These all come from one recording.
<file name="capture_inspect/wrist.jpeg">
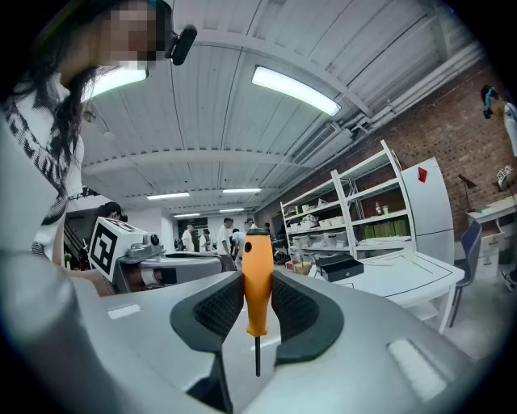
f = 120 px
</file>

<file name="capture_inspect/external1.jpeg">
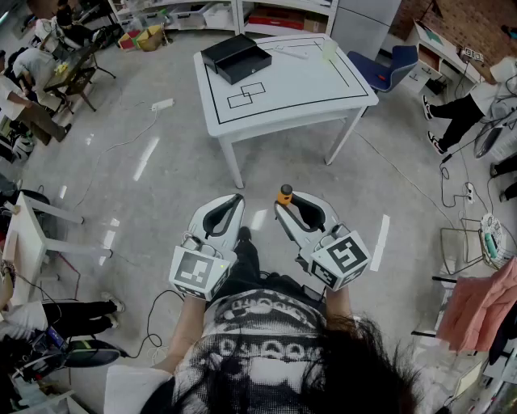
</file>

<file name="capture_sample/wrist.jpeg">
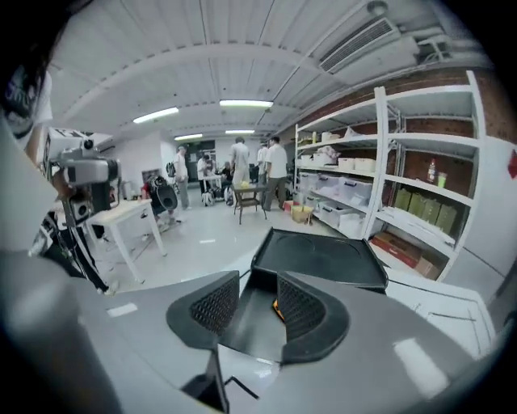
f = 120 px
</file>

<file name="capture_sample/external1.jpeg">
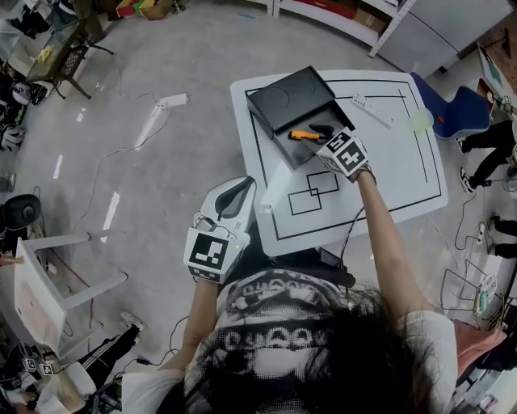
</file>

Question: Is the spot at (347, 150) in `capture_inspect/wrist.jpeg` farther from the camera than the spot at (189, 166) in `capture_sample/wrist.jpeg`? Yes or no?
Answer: No

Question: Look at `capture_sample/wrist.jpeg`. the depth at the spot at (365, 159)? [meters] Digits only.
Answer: 1.12

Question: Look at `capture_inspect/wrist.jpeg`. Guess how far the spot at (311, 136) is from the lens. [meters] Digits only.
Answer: 2.26

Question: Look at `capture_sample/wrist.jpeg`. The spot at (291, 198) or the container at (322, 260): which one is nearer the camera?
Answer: container at (322, 260)

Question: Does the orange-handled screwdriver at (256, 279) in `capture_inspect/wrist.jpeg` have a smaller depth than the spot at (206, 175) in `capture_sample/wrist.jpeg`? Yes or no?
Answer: Yes

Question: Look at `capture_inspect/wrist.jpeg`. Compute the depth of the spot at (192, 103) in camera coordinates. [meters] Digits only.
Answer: 1.24

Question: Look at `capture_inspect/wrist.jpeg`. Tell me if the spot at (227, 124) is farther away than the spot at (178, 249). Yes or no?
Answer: No

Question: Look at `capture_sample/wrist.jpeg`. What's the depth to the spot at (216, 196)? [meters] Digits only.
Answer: 3.58

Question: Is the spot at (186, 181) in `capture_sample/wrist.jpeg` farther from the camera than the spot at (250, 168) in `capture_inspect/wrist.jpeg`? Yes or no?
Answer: No

